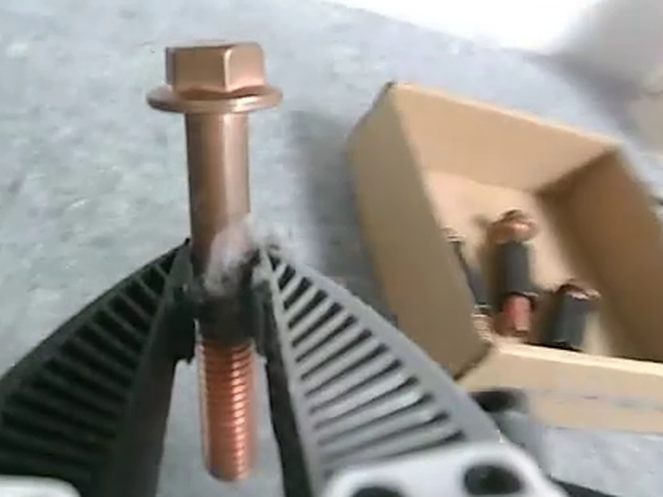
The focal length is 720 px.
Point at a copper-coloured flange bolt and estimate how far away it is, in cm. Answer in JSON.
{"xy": [214, 80], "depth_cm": 11.4}
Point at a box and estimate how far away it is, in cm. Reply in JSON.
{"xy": [441, 162], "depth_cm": 42.0}
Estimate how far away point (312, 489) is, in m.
0.079
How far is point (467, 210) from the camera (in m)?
0.411
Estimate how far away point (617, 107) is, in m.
0.624
